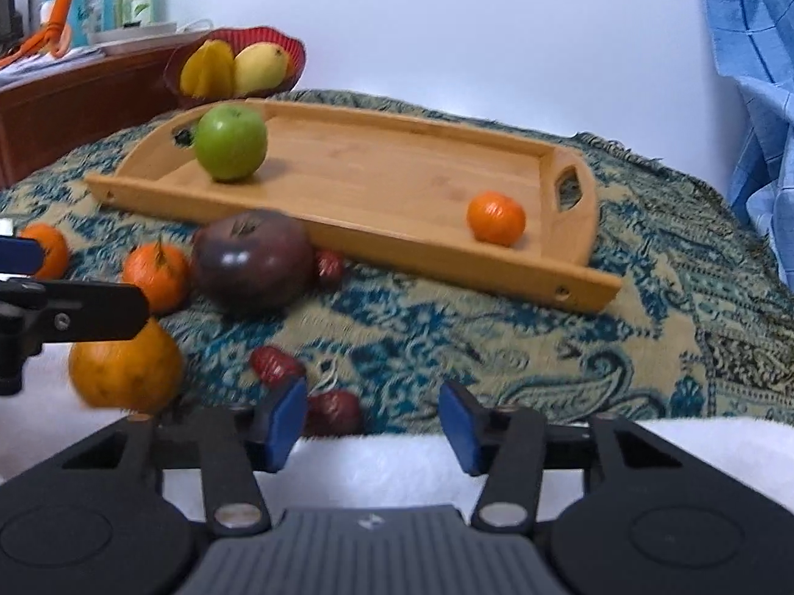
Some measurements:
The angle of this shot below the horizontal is 40°.
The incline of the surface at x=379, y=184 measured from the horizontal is 3°.
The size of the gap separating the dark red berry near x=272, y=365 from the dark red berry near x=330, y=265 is 2 inches.
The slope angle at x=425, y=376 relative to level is 0°.
